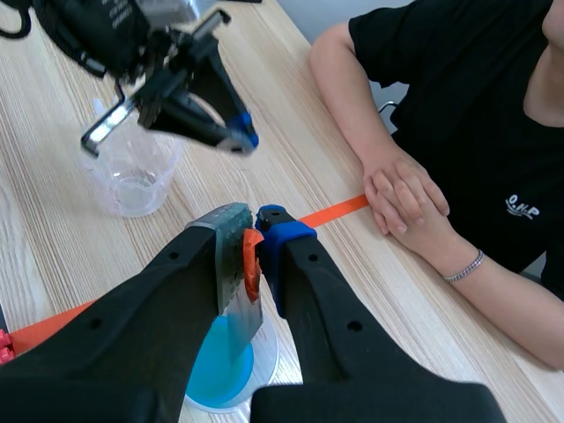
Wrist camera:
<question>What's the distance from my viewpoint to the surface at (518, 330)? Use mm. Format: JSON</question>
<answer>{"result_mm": 489}</answer>
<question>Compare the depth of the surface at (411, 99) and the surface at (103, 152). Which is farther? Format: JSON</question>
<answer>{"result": "surface at (411, 99)"}</answer>
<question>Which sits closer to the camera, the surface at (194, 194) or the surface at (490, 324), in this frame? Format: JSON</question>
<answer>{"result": "surface at (194, 194)"}</answer>
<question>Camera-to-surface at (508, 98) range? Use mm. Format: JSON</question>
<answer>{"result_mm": 498}</answer>
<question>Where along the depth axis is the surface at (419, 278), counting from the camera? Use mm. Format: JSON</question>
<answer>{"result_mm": 504}</answer>
